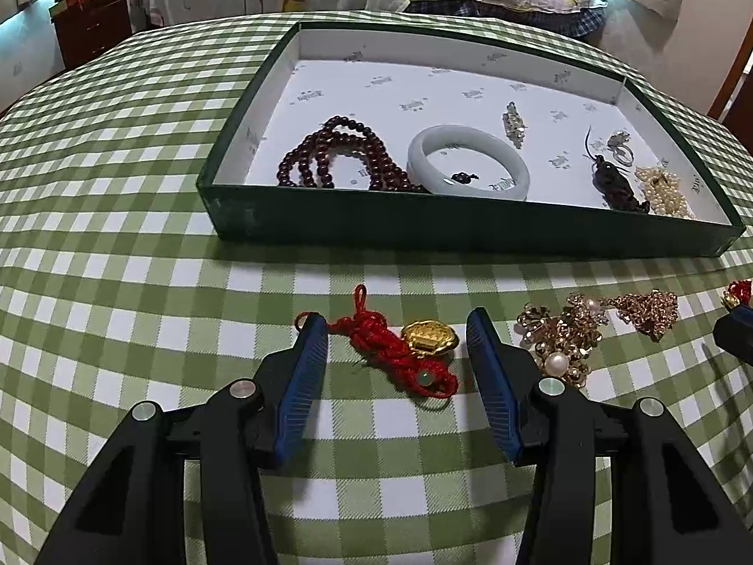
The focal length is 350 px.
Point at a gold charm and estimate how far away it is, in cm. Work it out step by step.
Pixel: (426, 336)
Edge pixels: (402, 338), (458, 338)
Size in the image = 458 − 402 = 56 px
Real size ≈ 2.0 cm
Distance = focal length × real size ÷ size in the image = 350 × 2.0 ÷ 56 = 12.5 cm
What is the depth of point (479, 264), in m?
0.158
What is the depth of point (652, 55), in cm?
121.7
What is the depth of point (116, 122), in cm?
20.3
